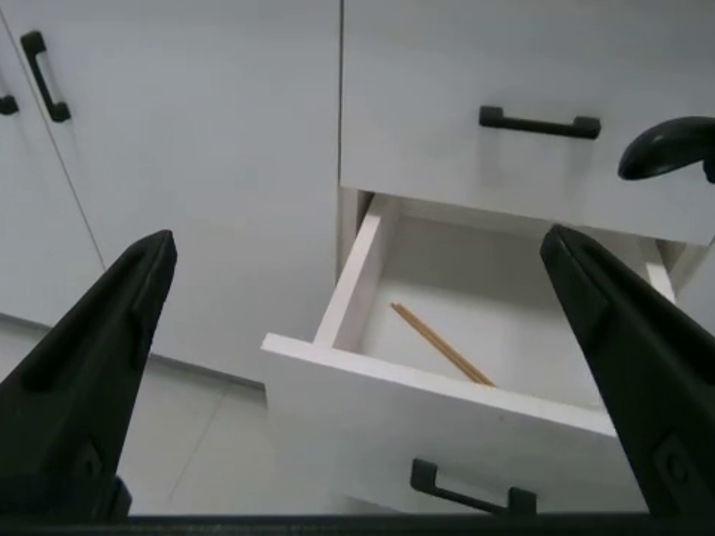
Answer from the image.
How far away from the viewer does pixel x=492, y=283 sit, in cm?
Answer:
approx. 68.0 cm
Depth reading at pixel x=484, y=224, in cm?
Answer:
approx. 74.2 cm
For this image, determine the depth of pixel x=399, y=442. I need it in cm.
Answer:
approx. 42.0 cm
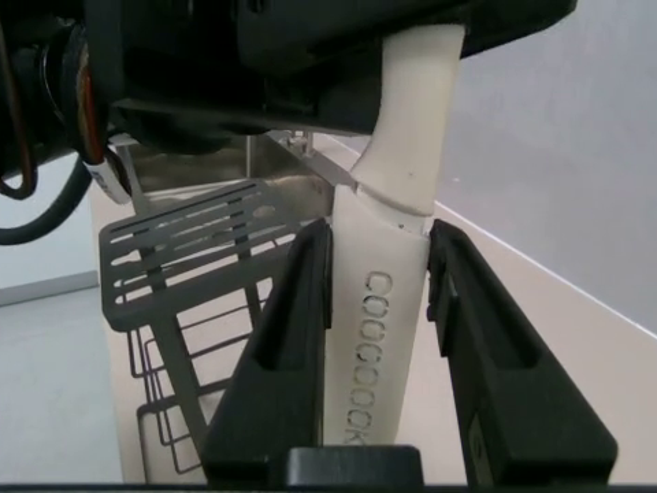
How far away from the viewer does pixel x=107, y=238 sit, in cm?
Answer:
approx. 29.9 cm
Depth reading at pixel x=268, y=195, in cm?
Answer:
approx. 31.5 cm
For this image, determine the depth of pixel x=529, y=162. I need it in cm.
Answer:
approx. 67.4 cm
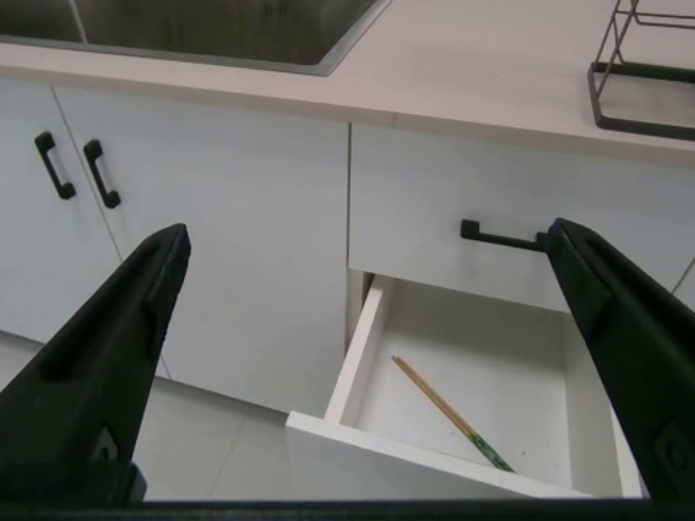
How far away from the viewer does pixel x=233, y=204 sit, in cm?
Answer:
approx. 61.5 cm
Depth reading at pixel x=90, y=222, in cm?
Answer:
approx. 71.0 cm
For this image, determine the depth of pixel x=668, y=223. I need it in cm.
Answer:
approx. 48.8 cm
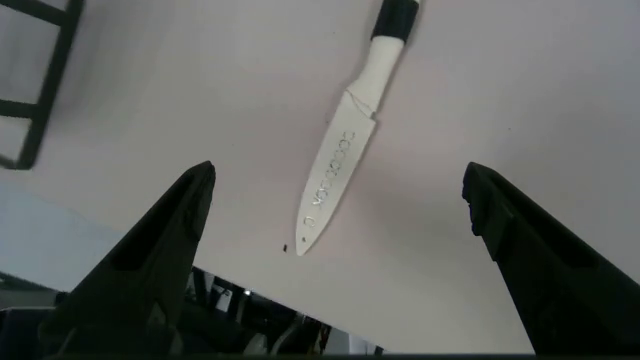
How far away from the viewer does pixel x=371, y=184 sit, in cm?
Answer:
approx. 22.0 cm
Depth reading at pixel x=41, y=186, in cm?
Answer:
approx. 26.4 cm
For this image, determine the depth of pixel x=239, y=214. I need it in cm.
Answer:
approx. 23.8 cm
